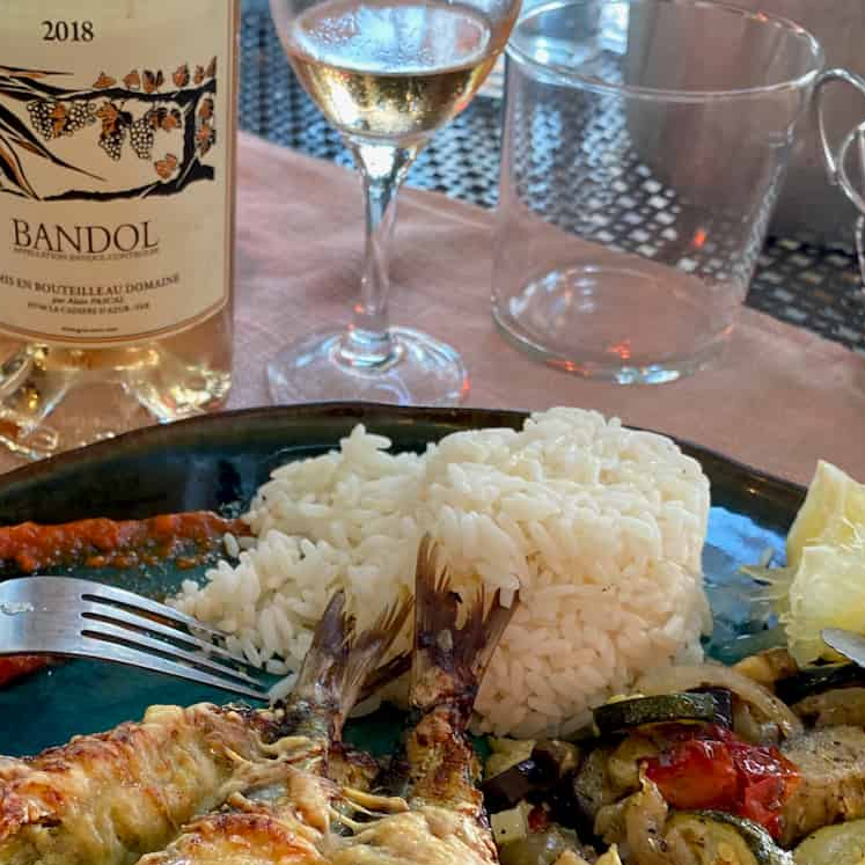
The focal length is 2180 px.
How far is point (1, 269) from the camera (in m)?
0.526
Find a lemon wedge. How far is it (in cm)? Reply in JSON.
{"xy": [841, 512], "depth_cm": 49.1}
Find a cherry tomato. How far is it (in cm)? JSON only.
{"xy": [724, 777], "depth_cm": 44.6}
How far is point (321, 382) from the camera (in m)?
0.606
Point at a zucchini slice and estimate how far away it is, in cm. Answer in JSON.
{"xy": [726, 848], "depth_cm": 43.4}
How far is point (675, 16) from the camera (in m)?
0.613
